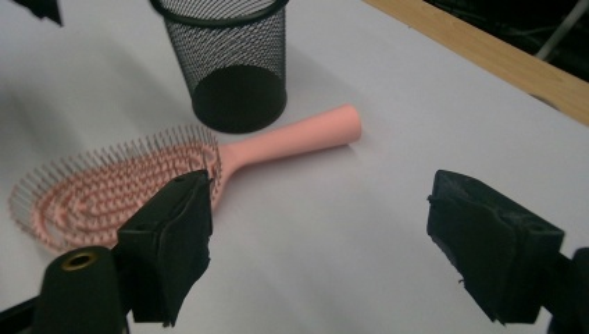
Q: To reach the pink handle at (332, 128) starting at the hairbrush at (78, 196), which would be the wrong way to move in the image, right or left?
A: Left
Q: Which way should I push the hairbrush at (78, 196) to get it closer to the pink handle at (332, 128): right or left, from the camera's view?
A: Right
